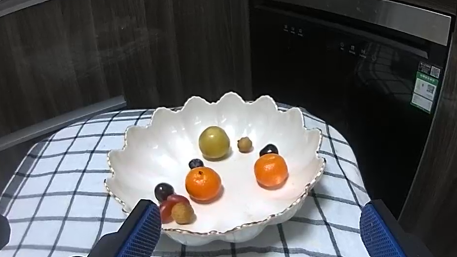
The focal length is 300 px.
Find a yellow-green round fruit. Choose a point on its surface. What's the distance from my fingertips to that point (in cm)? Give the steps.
Where the fingertips would meet: pixel (262, 202), depth ≈ 12.9 cm
Yellow-green round fruit: pixel (213, 140), depth ≈ 44.7 cm
Ahead = object depth − fingertip depth = 44.7 − 12.9 = 31.8 cm
Right of the fingertips ≈ -7.0 cm
Down from the fingertips ≈ -0.4 cm
Total distance = √(ahead² + right² + down²) = √(31.8² + (-7.0)² + (-0.4)²) = 32.6 cm
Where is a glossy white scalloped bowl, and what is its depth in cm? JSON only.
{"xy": [156, 153], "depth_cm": 45.3}
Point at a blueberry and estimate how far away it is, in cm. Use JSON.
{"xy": [164, 189], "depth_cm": 37.6}
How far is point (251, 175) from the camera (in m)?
0.429
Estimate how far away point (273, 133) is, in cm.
47.2
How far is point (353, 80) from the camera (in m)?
0.621
